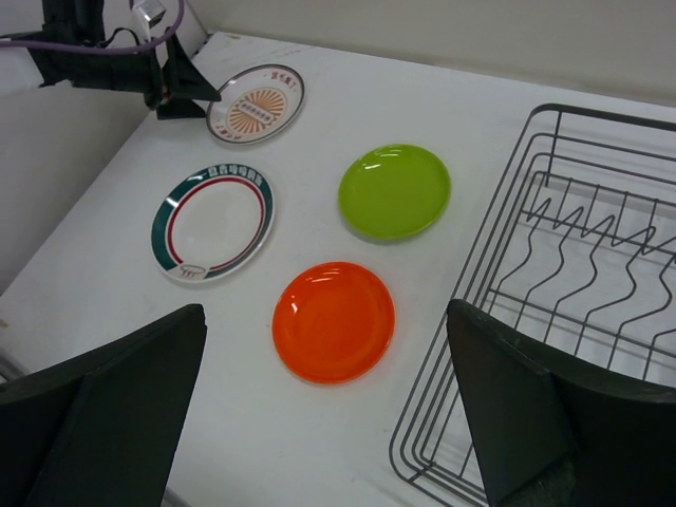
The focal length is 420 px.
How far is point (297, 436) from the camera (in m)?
0.465
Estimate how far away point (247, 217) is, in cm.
61.2
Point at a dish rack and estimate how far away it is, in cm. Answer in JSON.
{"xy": [571, 261], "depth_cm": 47.4}
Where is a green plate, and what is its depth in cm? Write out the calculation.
Location: (395, 190)
Edge pixels: (339, 192), (450, 192)
Size in the image = 450 - 339 = 111 px
Physical size ~ 15.0 cm
Distance = focal length * physical size / size in the image = 420 * 15.0 / 111 = 56.8 cm
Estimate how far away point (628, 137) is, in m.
0.525
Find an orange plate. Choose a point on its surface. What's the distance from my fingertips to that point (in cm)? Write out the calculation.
Where the fingertips would meet: at (325, 310), depth ~ 14.9 cm
Orange plate: at (334, 314), depth ~ 51.3 cm
Forward = object depth - fingertip depth = 51.3 - 14.9 = 36.4 cm
Right of the fingertips ~ -0.2 cm
Down from the fingertips ~ 5.2 cm
Distance = sqrt(forward**2 + right**2 + down**2) = sqrt(36.4**2 + (-0.2)**2 + 5.2**2) = 36.8 cm
